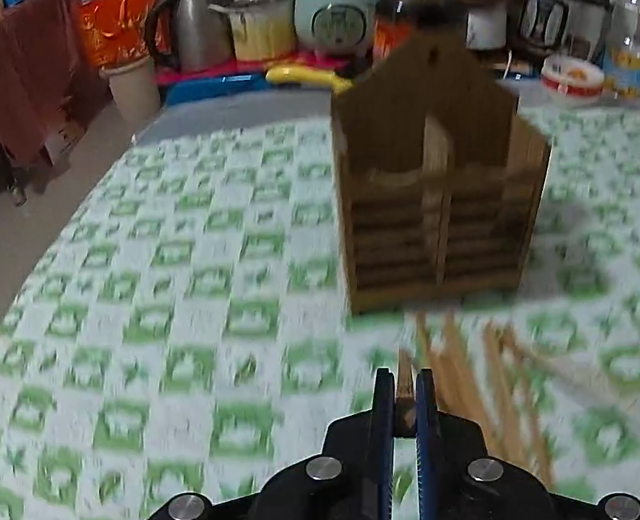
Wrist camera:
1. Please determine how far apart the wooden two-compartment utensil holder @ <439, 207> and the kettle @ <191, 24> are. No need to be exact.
882 mm.
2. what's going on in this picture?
a black gripper is reaching over a green and white patterned cloth towards some thin wooden sticks, with a wooden holder standing behind them.
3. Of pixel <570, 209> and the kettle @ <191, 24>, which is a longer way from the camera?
The kettle @ <191, 24>.
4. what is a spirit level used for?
it's used to check whether a surface is perfectly horizontal or vertical.
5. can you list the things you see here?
there's a wooden holder, some thin wooden sticks, a green and white tablecloth, a metal jug, a small bowl, a yellow handle and a black gripper.
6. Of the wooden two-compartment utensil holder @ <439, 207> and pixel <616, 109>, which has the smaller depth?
The wooden two-compartment utensil holder @ <439, 207>.
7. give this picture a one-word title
tabletop
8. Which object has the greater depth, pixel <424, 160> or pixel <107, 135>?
Pixel <107, 135>.
